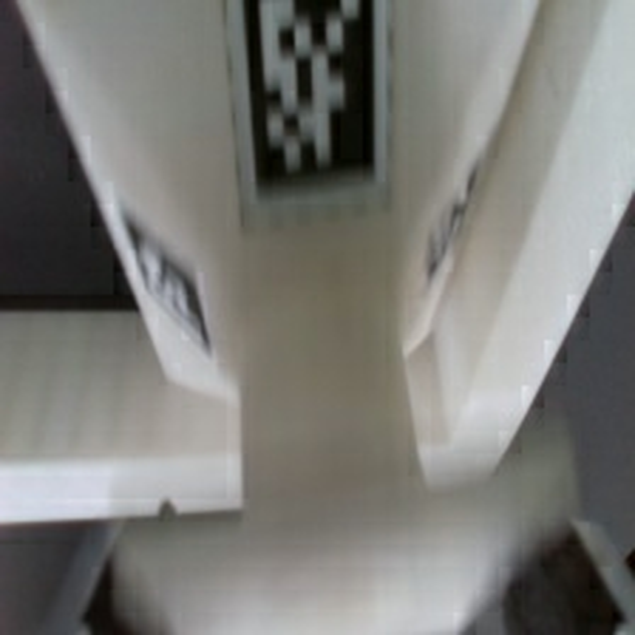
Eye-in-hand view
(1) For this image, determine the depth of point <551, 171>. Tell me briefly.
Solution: Roughly 8.8 centimetres from the viewpoint.
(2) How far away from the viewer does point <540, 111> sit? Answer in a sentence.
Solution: I'd estimate 8.9 centimetres.
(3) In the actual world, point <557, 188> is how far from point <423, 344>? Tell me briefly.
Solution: Roughly 6.0 centimetres.
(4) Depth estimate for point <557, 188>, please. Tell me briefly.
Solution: Roughly 9.0 centimetres.
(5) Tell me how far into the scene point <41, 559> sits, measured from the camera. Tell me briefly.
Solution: 21.8 centimetres or so.
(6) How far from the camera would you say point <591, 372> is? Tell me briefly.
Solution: Around 18.1 centimetres.
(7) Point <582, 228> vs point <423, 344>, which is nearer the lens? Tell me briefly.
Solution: Closer: point <582, 228>
